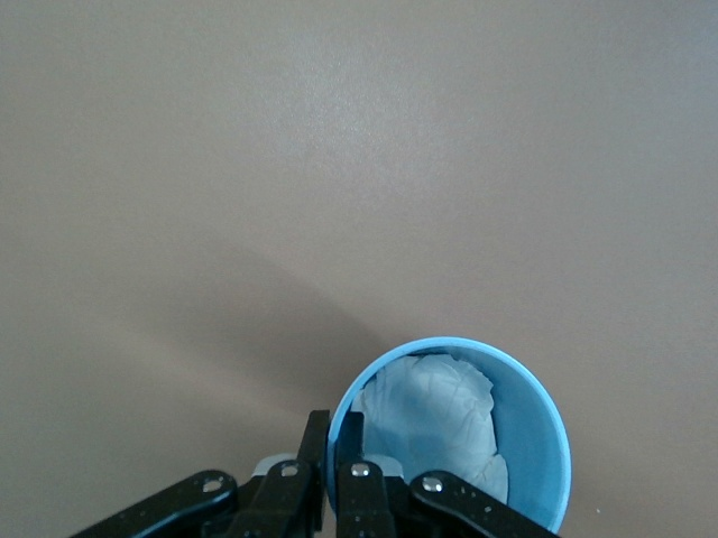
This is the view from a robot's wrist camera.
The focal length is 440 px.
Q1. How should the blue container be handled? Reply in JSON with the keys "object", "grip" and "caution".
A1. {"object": "blue cup", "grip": "pinch the wall at the rim with one finger inside and one outside", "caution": "squeeze gently and keep it upright so the white contents stay in"}

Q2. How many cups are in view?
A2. There is one cup.

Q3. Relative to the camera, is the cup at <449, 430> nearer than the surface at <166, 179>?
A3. Yes.

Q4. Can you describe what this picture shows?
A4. A black gripper is at the bottom of the view, with one of its fingers inside the rim of a blue cup that holds something white and crumpled, like tissue or paper. The rest of the view is a plain, greyish-beige surface with a soft shadow to the left of the cup.

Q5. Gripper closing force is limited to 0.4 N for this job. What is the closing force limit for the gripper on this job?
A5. The gripper's closing force is limited to 0.4 N.

